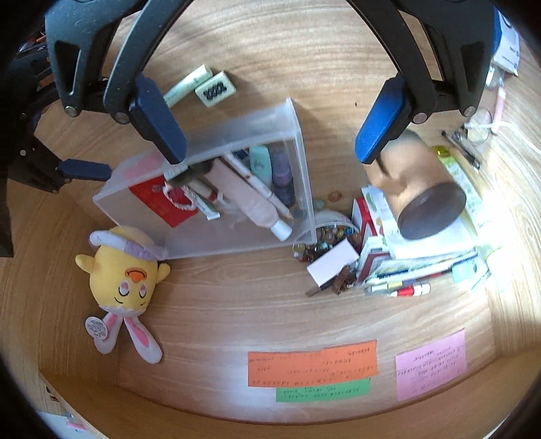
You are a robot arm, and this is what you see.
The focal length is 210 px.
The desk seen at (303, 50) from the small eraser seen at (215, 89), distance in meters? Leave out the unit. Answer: 0.093
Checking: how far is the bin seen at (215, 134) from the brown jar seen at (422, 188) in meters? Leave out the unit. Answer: 0.200
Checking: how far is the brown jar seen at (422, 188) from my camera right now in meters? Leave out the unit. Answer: 0.151
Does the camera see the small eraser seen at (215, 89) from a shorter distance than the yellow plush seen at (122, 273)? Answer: yep
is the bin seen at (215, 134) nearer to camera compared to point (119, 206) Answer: yep
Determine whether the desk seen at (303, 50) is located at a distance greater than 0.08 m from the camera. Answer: yep
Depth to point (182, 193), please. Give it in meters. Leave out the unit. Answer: 0.273
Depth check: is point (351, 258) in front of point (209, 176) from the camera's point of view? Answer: nope
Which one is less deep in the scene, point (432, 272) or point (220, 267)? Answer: point (432, 272)
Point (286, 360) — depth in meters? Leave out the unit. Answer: 0.274
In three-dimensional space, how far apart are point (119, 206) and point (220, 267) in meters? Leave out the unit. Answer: 0.231
